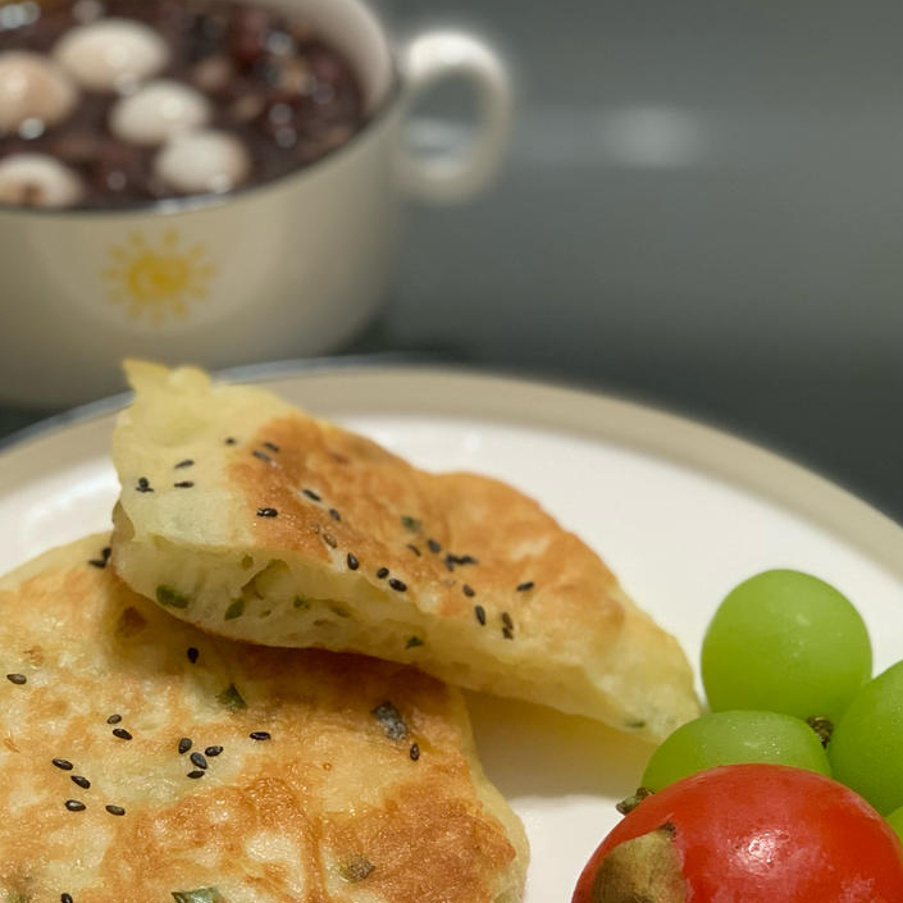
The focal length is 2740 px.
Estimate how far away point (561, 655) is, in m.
0.432
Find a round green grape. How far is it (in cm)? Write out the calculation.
Location: (734, 747)
Endpoints: (650, 760), (817, 735)
Size in the image = √((817 - 650)² + (760 - 735)²) = 169 px
True size ≈ 2.6 cm
Distance = focal length × true size / size in the image = 2740 × 2.6 / 169 = 42.2 cm
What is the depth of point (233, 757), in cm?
41.6
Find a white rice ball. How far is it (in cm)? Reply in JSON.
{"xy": [13, 92], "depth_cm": 54.6}
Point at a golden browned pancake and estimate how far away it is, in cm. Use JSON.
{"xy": [156, 856], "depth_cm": 40.1}
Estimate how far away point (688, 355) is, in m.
0.599
